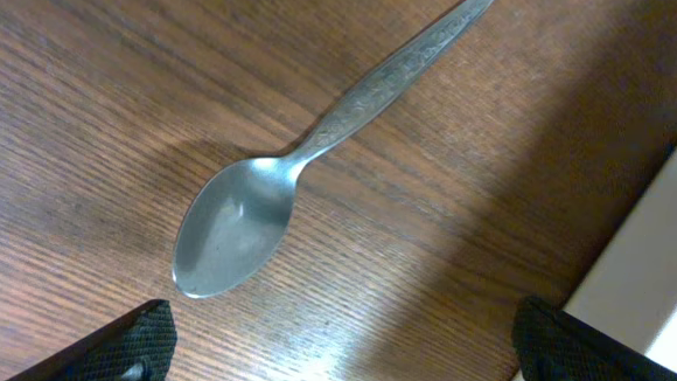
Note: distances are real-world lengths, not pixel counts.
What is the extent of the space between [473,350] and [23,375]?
144mm

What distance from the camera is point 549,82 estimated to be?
0.14 m

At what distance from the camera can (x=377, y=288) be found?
0.14 metres

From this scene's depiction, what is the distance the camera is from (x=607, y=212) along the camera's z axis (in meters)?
0.16

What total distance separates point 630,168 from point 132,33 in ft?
0.64

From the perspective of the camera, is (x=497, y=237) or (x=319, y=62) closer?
(x=319, y=62)

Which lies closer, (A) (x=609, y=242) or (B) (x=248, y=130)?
(B) (x=248, y=130)

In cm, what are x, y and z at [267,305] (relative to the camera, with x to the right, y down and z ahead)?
(-2.3, 3.8, 12.6)

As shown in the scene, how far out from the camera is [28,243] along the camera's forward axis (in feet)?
0.34

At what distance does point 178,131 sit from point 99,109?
0.80 inches

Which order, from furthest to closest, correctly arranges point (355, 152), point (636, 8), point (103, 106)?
point (636, 8) → point (355, 152) → point (103, 106)

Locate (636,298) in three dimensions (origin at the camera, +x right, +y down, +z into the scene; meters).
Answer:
(0.099, 0.036, 0.122)

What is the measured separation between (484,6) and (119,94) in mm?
119

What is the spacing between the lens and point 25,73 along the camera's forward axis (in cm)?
9.7

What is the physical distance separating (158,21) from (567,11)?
0.464ft

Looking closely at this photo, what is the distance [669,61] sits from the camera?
156 mm

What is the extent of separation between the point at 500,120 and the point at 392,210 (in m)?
0.05

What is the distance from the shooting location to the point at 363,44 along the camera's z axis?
4.69 inches

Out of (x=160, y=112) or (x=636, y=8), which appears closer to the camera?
(x=160, y=112)

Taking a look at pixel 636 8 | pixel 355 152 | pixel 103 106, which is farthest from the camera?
pixel 636 8

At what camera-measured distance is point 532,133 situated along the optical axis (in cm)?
14.3

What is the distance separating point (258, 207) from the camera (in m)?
0.12

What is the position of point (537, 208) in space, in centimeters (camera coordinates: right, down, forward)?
(8.0, 0.7, 15.0)
